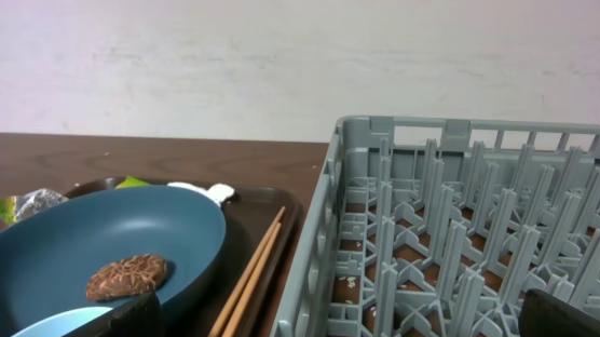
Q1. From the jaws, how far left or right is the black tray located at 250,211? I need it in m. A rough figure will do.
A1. left: 0.11 m

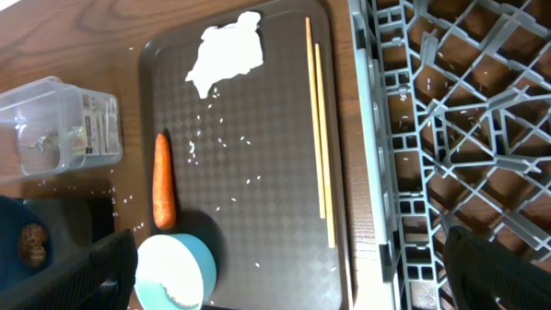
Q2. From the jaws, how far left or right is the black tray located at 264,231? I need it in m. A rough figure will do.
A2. left: 0.04 m

